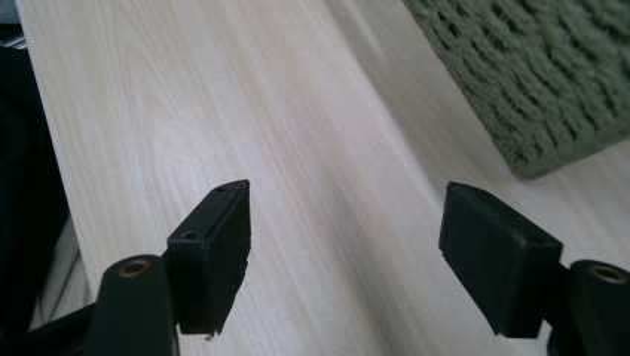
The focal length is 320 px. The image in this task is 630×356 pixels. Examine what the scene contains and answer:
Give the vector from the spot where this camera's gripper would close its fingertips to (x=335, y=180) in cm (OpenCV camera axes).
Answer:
(0.3, -0.5, 6.6)

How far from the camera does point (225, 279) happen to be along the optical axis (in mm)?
77

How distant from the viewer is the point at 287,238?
174mm

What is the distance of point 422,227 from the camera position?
0.167 metres

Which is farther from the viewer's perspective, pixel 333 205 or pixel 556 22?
pixel 333 205

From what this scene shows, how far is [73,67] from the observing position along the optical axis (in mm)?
219

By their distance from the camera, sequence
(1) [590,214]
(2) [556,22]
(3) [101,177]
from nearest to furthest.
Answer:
(2) [556,22] < (1) [590,214] < (3) [101,177]

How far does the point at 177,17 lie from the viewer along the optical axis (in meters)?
0.219

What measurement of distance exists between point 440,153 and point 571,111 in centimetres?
6.3

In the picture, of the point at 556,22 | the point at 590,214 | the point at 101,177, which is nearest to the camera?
the point at 556,22

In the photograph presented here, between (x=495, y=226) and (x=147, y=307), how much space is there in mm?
74

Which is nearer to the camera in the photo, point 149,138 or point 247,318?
point 247,318

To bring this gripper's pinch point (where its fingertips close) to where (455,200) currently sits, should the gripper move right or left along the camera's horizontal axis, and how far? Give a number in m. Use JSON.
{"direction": "right", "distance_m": 0.032}

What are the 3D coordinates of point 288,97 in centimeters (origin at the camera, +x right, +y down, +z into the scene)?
(-1.5, -4.9, 19.5)

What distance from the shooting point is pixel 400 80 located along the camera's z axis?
18.8 cm

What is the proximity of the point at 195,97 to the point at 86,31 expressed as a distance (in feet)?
0.338

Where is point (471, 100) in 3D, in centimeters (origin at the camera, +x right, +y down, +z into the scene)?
(8.6, -4.2, 17.5)

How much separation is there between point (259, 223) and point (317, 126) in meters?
0.064

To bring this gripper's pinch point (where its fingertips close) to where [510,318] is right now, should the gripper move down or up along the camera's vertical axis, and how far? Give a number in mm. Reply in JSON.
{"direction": "down", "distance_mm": 24}

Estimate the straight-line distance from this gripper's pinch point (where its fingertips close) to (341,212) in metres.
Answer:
0.063

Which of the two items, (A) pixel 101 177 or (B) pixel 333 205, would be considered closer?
(B) pixel 333 205

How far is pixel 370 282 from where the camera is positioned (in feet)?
0.536

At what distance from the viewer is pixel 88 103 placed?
0.211 metres

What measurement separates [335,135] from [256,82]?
61 millimetres

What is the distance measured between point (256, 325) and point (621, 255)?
0.594 feet

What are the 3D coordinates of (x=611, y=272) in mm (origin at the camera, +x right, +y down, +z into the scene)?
(59, 19, 64)

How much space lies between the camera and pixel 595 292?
58 mm
